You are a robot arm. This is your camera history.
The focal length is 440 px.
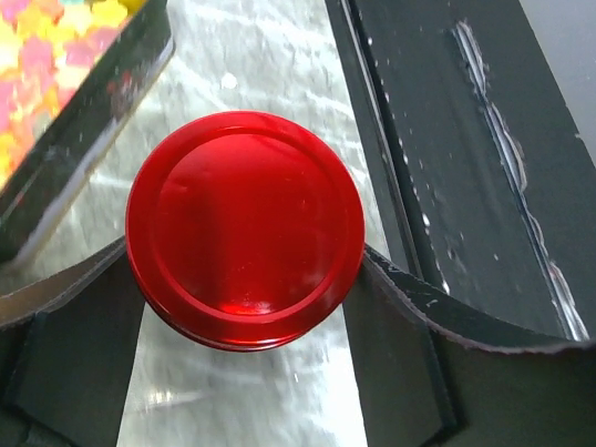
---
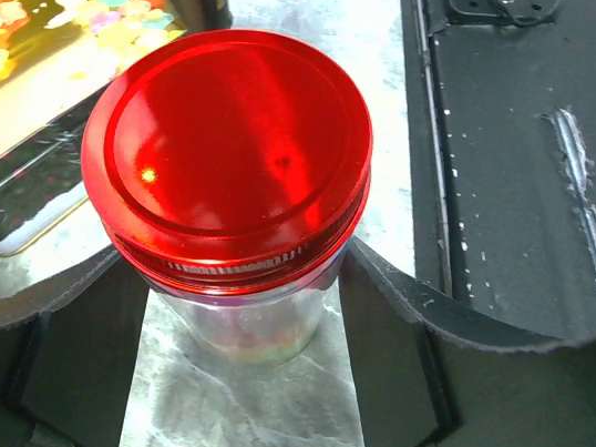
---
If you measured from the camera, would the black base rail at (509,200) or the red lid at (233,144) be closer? red lid
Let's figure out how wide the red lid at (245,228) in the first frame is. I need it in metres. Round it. 0.06
